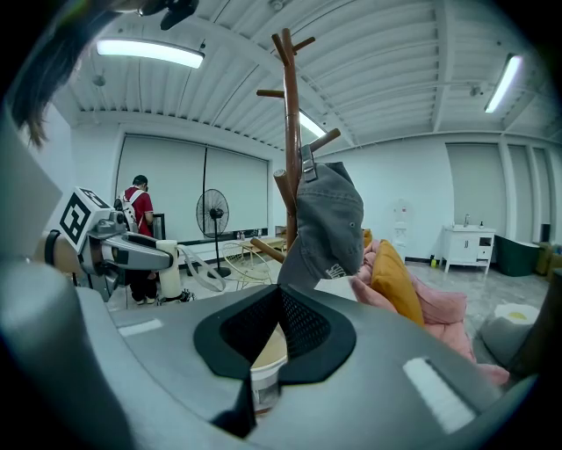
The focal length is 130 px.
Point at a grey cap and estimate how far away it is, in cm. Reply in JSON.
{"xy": [327, 249], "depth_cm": 18.6}
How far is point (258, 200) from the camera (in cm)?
341.1
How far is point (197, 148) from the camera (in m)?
2.316
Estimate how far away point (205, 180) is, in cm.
248.7
